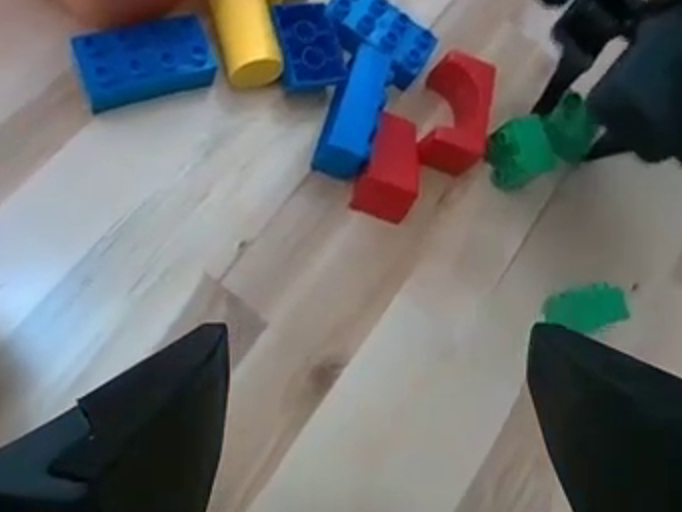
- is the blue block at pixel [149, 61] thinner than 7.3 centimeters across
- yes
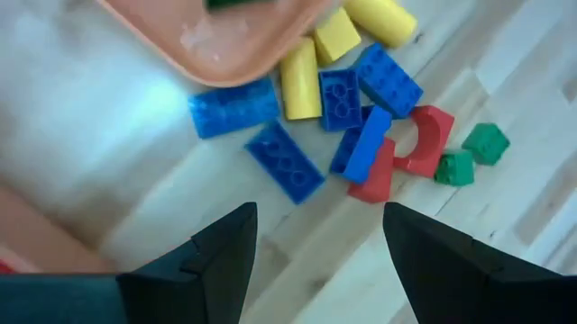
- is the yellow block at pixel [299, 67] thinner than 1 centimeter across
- no
